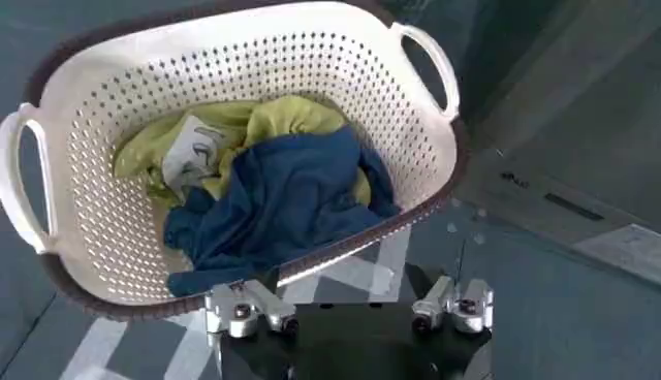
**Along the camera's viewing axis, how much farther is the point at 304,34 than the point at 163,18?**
0.079 m

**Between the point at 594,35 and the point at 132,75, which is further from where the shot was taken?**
the point at 132,75

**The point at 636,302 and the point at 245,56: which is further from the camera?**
the point at 636,302

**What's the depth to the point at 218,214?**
0.423 m

